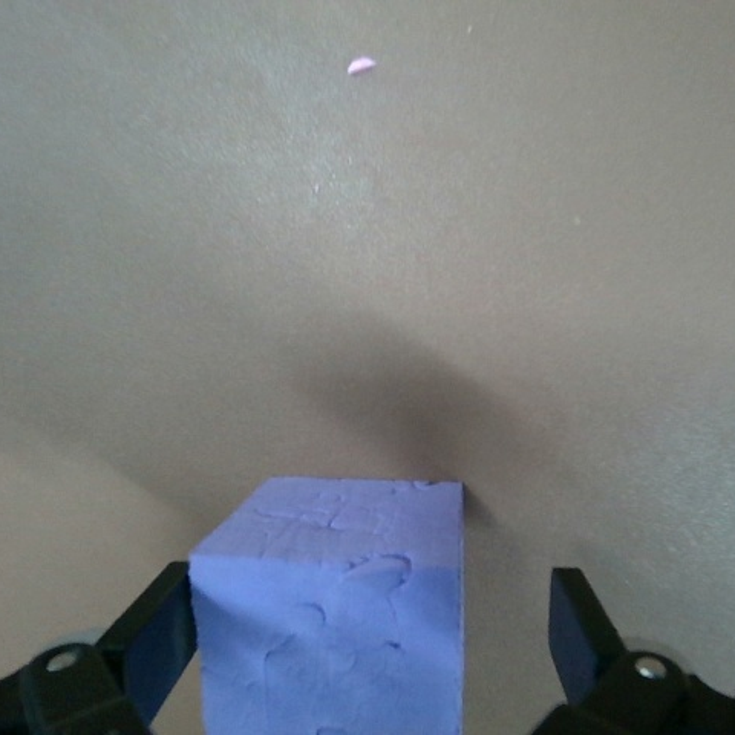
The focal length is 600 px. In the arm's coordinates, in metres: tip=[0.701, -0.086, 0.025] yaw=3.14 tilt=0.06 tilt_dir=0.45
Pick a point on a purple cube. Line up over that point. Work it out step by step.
Purple cube: at (333, 605)
Where the gripper would land: (376, 598)
Gap right in the picture ≈ -0.006 m
Gap up in the picture ≈ 0.014 m
Picture right, in the arm's axes = (cos(yaw), sin(yaw)) = (cos(3.14), sin(3.14)) = (-1.000, 0.002)
Picture up, in the arm's axes = (-sin(yaw), cos(yaw)) = (-0.002, -1.000)
Move = gap right · picture right + gap up · picture up = -0.006 · (-1.000, 0.002) + 0.014 · (-0.002, -1.000) = (0.006, -0.014) m
New position = tip + move = (0.701, -0.086) + (0.006, -0.014) = (0.707, -0.100) m
Length of the move = √(0.006² + (-0.014)²) = 0.015 m
Lined up before the move (within 0.02 m)? 0.015 < 0.02, so yes
